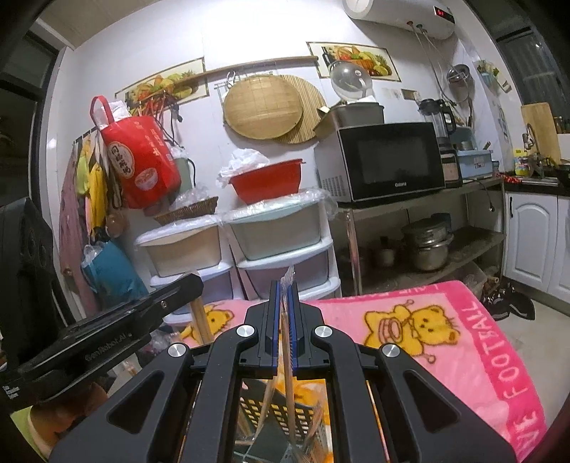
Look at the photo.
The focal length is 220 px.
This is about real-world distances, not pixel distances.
How far is point (468, 202) away from point (276, 140)? Answer in a sentence. -> As the crow flies, point (468, 202) to point (276, 140) is 139 centimeters.
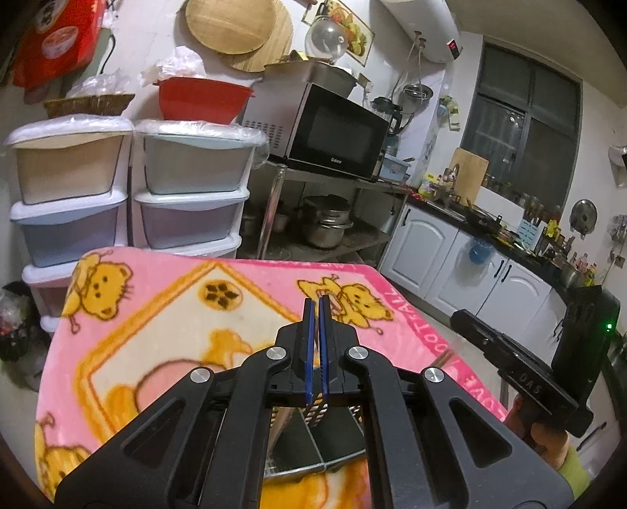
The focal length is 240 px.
How far is point (371, 180) away from point (369, 74)? Answer in a sentence. -> As the crow flies, point (371, 180) to point (369, 74) is 82 centimeters.
